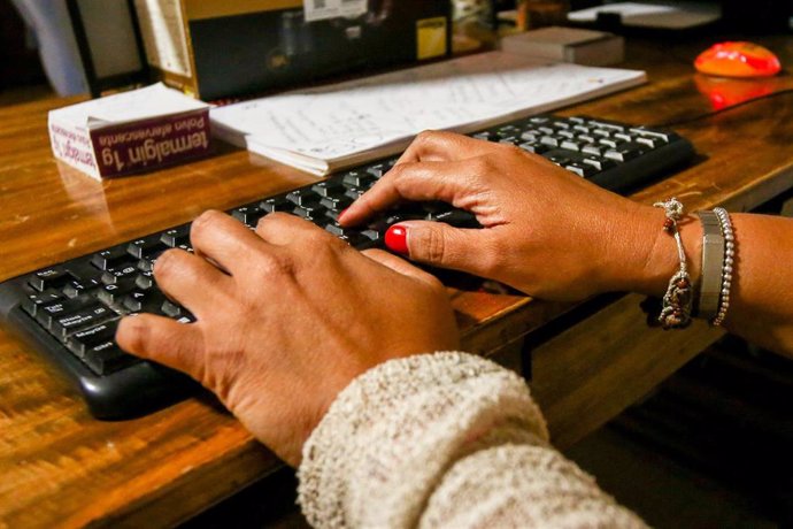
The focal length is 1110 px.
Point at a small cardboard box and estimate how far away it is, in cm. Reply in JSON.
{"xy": [130, 131], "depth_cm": 68.5}
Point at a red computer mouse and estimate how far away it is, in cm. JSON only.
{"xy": [738, 60], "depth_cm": 88.9}
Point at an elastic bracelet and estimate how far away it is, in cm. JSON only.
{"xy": [679, 278], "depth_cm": 56.9}
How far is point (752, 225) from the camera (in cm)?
58.6
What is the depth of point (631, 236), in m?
0.565
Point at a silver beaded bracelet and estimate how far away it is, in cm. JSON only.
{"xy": [725, 265], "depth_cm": 57.2}
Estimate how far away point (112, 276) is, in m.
0.517
